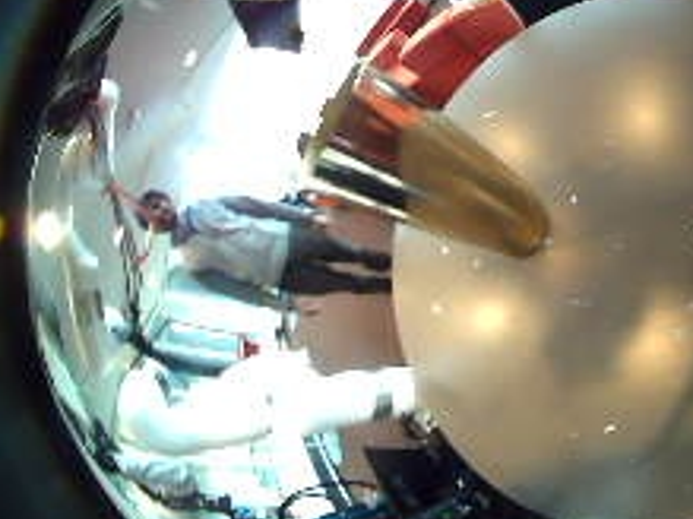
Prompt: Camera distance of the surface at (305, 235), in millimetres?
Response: Looks like 1258 millimetres.

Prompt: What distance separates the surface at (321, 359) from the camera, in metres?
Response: 3.206 metres.

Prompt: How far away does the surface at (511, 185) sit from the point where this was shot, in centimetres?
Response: Estimated at 17.9 centimetres.

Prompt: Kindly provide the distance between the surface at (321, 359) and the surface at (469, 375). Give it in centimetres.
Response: I get 315.7 centimetres.

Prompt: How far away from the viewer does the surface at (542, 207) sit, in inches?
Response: 8.4 inches from the camera.

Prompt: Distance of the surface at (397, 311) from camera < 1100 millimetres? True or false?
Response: true

